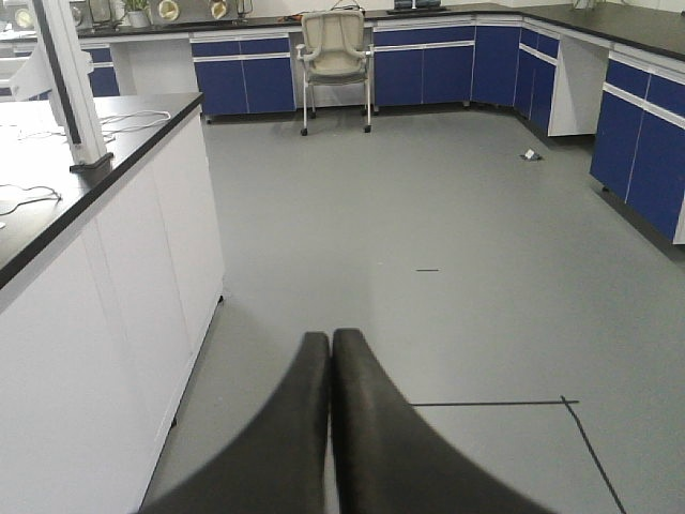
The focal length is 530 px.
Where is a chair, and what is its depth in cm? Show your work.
Position in the image: (334, 48)
Endpoints: (302, 70), (371, 67)
Size in pixels = sqrt((371 - 302)^2 + (70 - 67)^2) = 69 px
Real size: about 51.3 cm
Distance = focal length * real size / size in pixels = 530 * 51.3 / 69 = 394.0 cm
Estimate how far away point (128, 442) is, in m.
1.190
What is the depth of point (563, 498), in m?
1.229
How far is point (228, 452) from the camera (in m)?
0.081
